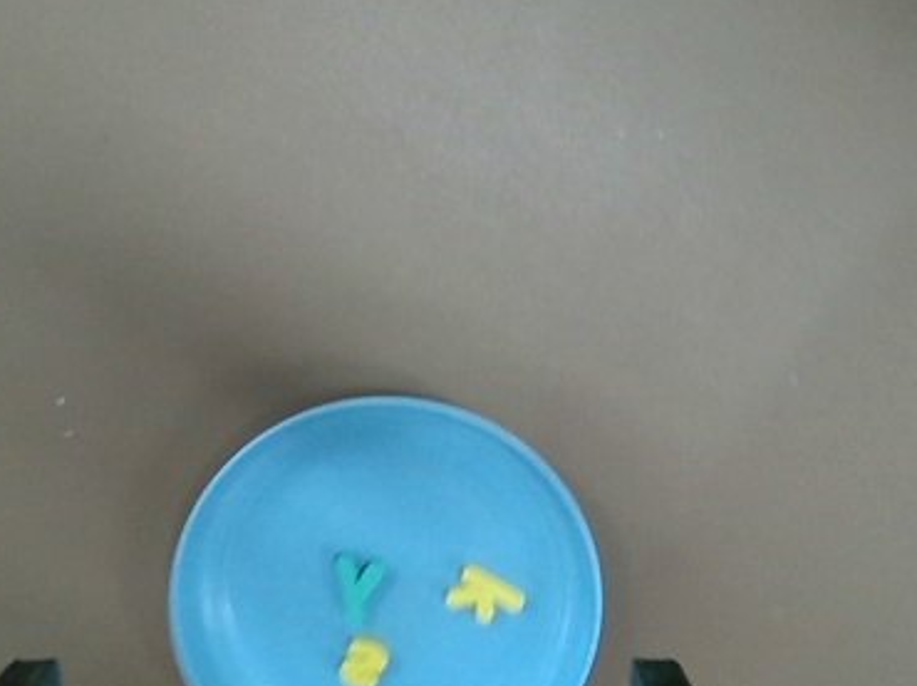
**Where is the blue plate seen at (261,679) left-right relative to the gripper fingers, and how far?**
The sideways correction needed to align the end effector with the blue plate seen at (261,679) is 6.1cm left.

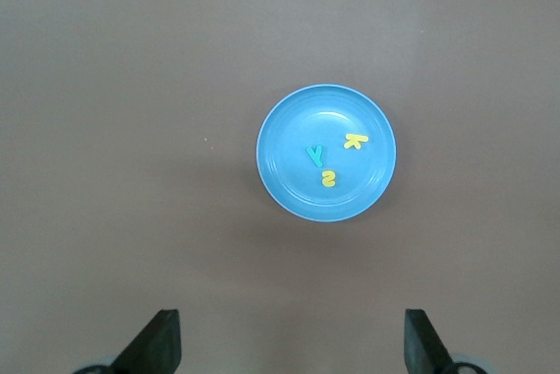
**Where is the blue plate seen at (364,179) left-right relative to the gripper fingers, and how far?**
The sideways correction needed to align the end effector with the blue plate seen at (364,179) is 7.9cm right.

